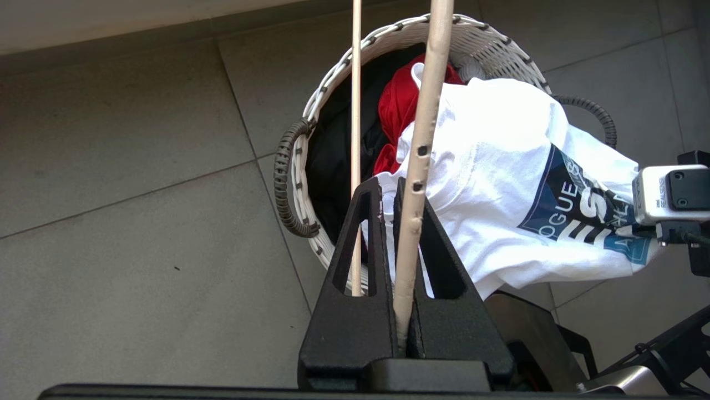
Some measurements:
How far from the camera would you say the spot at (142, 363) is?
65.5 cm
What depth does the camera see the black garment at pixel (332, 149) at?
43.8 cm
distance camera the spot at (409, 108)
43.9 cm
Guess how far the spot at (56, 184) is from the lens.
59.9 cm
